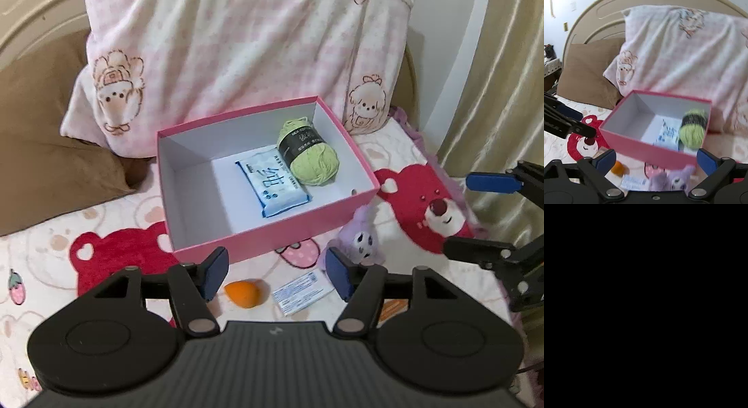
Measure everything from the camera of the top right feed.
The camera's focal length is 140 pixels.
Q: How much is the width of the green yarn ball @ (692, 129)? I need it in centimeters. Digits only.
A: 7.2
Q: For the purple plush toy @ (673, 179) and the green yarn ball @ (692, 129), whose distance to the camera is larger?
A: green yarn ball
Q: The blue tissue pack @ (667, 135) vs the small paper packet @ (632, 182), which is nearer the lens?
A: small paper packet
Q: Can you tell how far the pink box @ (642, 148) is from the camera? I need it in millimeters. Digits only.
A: 355
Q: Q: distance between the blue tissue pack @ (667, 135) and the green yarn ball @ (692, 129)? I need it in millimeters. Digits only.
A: 93
